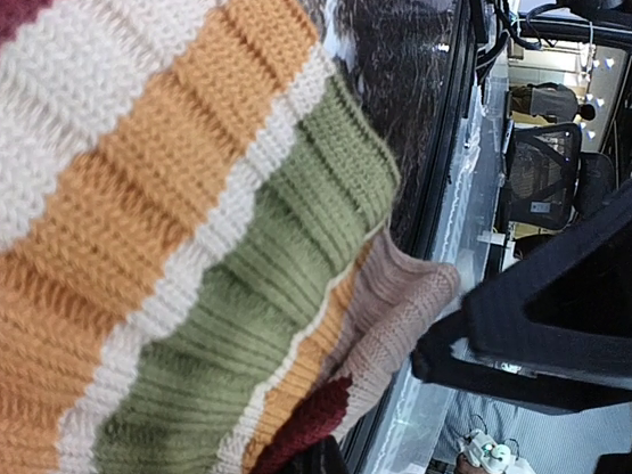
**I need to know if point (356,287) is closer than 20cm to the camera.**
yep

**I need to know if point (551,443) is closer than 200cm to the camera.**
yep

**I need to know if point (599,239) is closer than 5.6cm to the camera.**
nope

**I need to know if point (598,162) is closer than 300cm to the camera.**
yep

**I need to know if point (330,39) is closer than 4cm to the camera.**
nope

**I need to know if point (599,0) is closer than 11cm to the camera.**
nope

